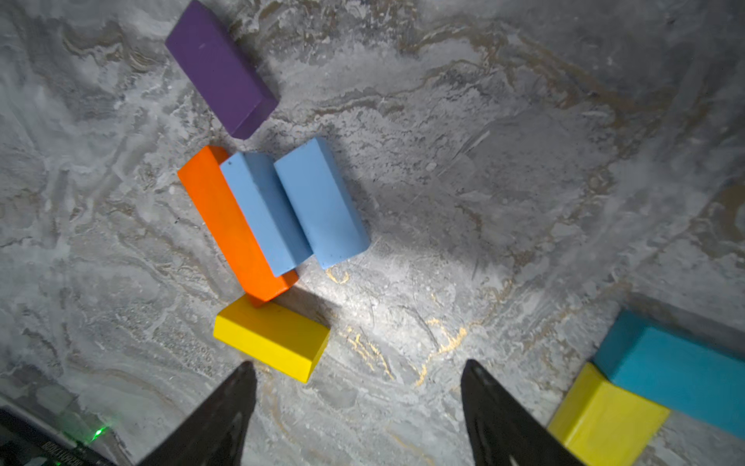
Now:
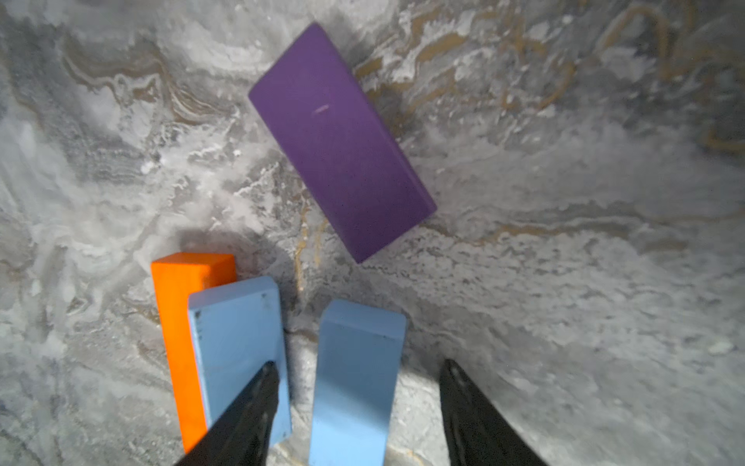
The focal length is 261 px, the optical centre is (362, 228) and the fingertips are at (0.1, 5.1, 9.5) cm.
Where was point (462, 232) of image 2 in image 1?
[296, 118]
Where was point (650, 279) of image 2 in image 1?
[391, 130]
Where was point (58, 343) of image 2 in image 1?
[64, 245]
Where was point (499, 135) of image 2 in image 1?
[305, 57]
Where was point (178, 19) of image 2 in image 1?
[130, 8]
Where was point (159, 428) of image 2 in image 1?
[135, 297]
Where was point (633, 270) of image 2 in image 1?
[382, 127]
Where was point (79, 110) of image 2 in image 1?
[73, 72]
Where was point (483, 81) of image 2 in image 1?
[293, 26]
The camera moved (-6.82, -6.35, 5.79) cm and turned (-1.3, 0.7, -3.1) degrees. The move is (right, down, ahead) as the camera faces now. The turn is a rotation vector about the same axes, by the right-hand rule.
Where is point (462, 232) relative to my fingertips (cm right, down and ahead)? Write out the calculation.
Same point in image 1: (296, 118)
Lens distortion: small
Corrected for the turn = (296, 118) rotated by (1.3, -0.7, 3.1) degrees = (298, 107)
Shift in x = 298 − 462 = -164 px
Pixels from centre = 298 − 362 = -64 px
Depth = (focal length × move right − pixels from centre × move ahead) / shift = (261 × (-6.82) − (-64) × 5.79) / (-164) = (-1780.02 − (-370.56)) / (-164) = -1409.46 / (-164) = 8.6 cm
Right of the camera = (x − centre x) × depth / focal length = (462 − 362) × 8.6 / 261 = 3.3 cm
Down from the camera = (y − centre y) × depth / focal length = (232 − 228) × 8.6 / 261 = 0.1 cm
From the fingertips = (right, down, depth) − fingertips = (3.3, 0.1, 8.6) − (0.1, 5.1, 9.5) = (3.2, -5.0, -0.9) cm
Between the fingers? no
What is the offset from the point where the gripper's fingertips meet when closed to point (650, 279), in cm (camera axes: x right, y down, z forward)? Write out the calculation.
Same point in image 1: (391, 130)
Lens distortion: small
Corrected for the turn = (391, 130) rotated by (1.3, -0.7, 3.1) degrees = (393, 125)
Shift in x = 393 − 650 = -257 px
Pixels from centre = 393 − 362 = 31 px
Depth = (focal length × move right − pixels from centre × move ahead) / shift = (261 × (-6.82) − 31 × 5.79) / (-257) = (-1780.02 − 179.49) / (-257) = -1959.51 / (-257) = 7.6 cm
Right of the camera = (x − centre x) × depth / focal length = (650 − 362) × 7.6 / 261 = 8.4 cm
Down from the camera = (y − centre y) × depth / focal length = (279 − 228) × 7.6 / 261 = 1.5 cm
From the fingertips = (right, down, depth) − fingertips = (8.4, 1.5, 7.6) − (0.1, 5.1, 9.5) = (8.3, -3.6, -1.9) cm
Between the fingers? no
